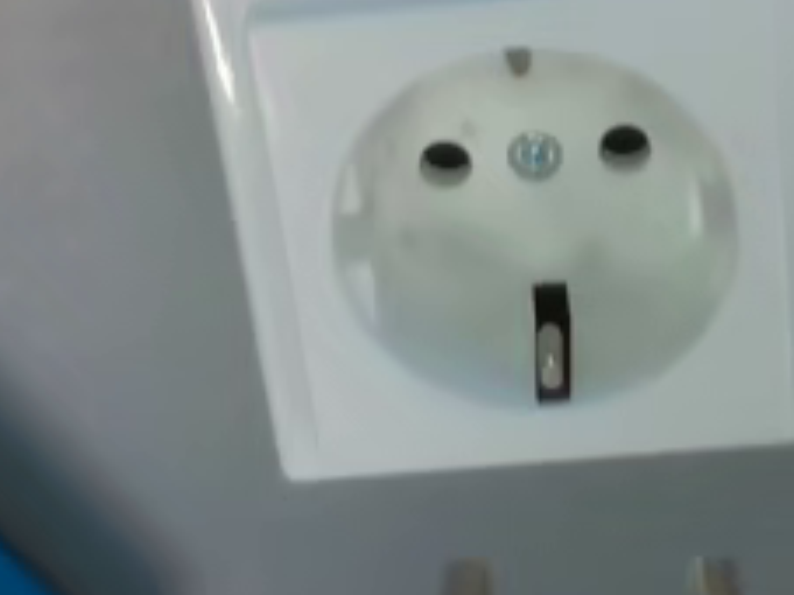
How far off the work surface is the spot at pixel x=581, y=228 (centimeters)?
approximately 3.4 cm

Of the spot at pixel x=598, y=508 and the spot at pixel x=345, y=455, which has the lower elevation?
the spot at pixel x=598, y=508

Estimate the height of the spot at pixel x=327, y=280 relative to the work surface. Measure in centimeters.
approximately 5.0 cm

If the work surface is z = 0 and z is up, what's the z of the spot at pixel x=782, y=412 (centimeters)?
approximately 4.7 cm

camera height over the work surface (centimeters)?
approximately 22.8 cm

